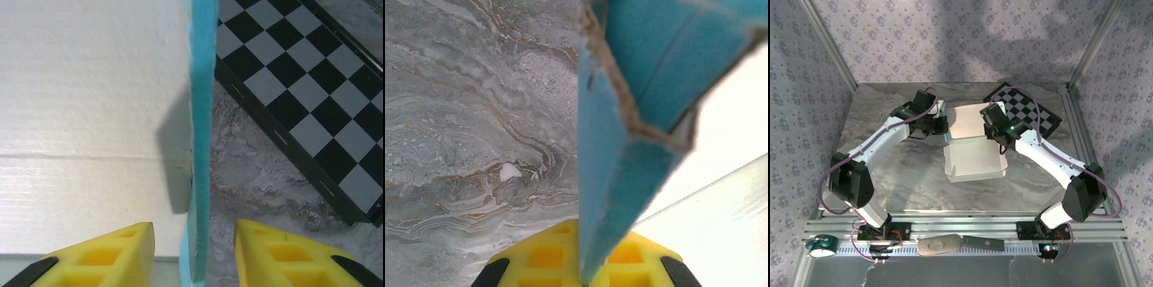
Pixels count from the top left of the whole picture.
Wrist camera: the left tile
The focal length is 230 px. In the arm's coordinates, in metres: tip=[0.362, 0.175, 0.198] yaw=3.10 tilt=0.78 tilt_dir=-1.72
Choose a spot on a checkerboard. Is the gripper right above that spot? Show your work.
Checkerboard: at (299, 78)
Spot straight below the gripper: (179, 227)
Error right in the picture ≈ 0.151 m
Error up in the picture ≈ 0.173 m
Picture right, in the arm's axes = (cos(yaw), sin(yaw)) = (cos(3.10), sin(3.10)) = (-0.999, 0.042)
Picture up, in the arm's axes = (-sin(yaw), cos(yaw)) = (-0.042, -0.999)
Move = error right × picture right + error up × picture up = 0.151 × (-0.999, 0.042) + 0.173 × (-0.042, -0.999) = (-0.158, -0.166) m
New position = tip + move = (0.362, 0.175) + (-0.158, -0.166) = (0.204, 0.009) m
Distance to move = √((-0.158)² + (-0.166)²) = 0.229 m
Lined up (within 0.02 m)? 0.229 ≥ 0.02, so no
